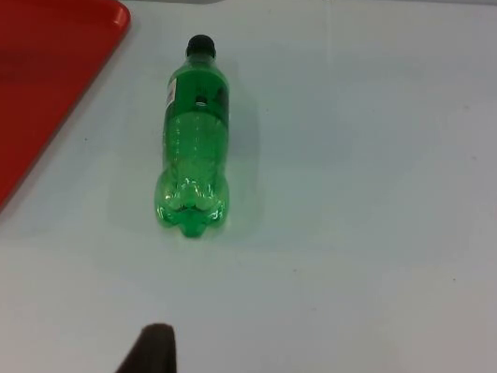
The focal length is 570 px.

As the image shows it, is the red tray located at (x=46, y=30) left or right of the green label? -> left
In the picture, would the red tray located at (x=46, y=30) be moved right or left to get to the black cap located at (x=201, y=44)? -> right
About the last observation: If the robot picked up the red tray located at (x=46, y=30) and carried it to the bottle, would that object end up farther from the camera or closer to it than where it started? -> closer
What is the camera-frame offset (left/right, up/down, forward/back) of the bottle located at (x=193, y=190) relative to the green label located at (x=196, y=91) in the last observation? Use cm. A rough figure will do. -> 0 left, 9 down, 6 back
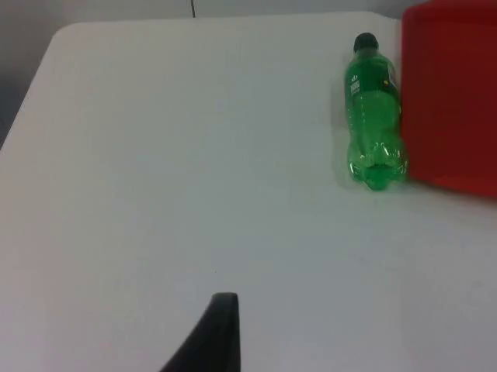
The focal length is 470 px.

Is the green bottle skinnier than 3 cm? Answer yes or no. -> no
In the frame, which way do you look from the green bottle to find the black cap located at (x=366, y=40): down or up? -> up
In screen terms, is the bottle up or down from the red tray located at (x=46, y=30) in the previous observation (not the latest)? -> down
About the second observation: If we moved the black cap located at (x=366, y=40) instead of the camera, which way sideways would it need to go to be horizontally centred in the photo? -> left
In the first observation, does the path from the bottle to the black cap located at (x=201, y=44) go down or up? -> up
